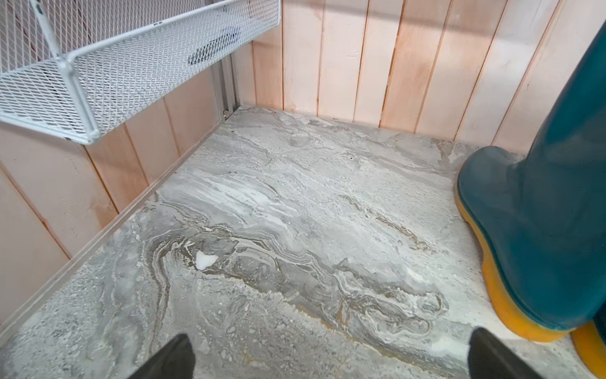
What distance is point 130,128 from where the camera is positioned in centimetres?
34.3

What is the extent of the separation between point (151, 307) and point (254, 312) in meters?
0.081

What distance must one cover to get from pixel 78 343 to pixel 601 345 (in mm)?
385

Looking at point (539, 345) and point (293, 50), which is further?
point (293, 50)

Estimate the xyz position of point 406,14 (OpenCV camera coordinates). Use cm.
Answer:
(15.2, -23.8, 38.8)

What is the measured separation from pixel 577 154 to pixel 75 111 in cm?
31.2

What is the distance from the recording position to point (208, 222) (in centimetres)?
30.8

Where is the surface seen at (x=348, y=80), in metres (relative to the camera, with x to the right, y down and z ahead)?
(0.079, -0.173, 0.467)

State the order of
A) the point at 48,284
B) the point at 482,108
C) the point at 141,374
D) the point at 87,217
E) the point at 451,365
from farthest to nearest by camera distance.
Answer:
the point at 482,108 > the point at 87,217 > the point at 48,284 > the point at 451,365 > the point at 141,374

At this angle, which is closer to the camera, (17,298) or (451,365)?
(451,365)

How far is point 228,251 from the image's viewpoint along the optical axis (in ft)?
0.916

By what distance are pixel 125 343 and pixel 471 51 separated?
20.09 inches

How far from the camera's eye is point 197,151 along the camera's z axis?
404 millimetres

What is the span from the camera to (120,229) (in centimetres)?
29.8

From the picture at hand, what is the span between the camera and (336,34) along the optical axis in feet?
1.413

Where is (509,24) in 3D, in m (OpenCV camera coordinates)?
(0.290, -0.216, 0.359)

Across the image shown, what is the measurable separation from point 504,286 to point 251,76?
467 millimetres

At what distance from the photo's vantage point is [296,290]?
249 millimetres

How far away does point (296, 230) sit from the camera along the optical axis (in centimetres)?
30.0

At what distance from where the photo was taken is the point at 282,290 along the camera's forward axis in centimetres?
24.9

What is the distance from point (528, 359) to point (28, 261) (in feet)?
1.412

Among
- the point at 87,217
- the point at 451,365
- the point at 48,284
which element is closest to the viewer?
the point at 451,365
